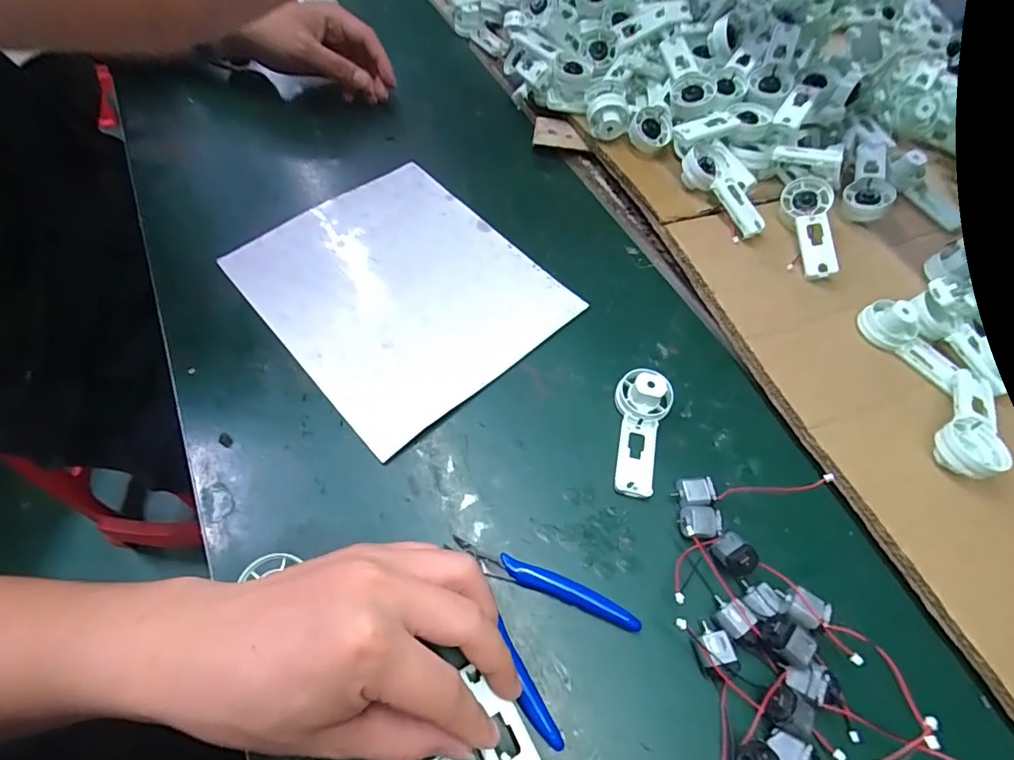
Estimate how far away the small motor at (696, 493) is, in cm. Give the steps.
Opposite edges: (676, 490), (716, 490)
Actual size ≈ 2.7 cm
Apparent size = 716 − 676 = 40 px
Focal length ≈ 490 px
Distance = focal length × actual size / apparent size = 490 × 2.7 / 40 = 33.1 cm
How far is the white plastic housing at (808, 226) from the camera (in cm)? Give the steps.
Opposite edges: (804, 176), (811, 281)
Actual size ≈ 9.1 cm
Apparent size = √((811 − 804)² + (281 − 176)²) = 105 px
Distance = focal length × actual size / apparent size = 490 × 9.1 / 105 = 42.5 cm
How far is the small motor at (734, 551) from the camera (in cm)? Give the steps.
Opposite edges: (718, 537), (751, 573)
Actual size ≈ 3.0 cm
Apparent size = √((751 − 718)² + (573 − 537)²) = 49 px
Distance = focal length × actual size / apparent size = 490 × 3.0 / 49 = 30.0 cm
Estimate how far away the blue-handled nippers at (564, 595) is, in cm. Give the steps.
Opposite edges: (454, 535), (562, 750)
Actual size ≈ 14.3 cm
Apparent size = √((562 − 454)² + (750 − 535)²) = 241 px
Distance = focal length × actual size / apparent size = 490 × 14.3 / 241 = 29.1 cm
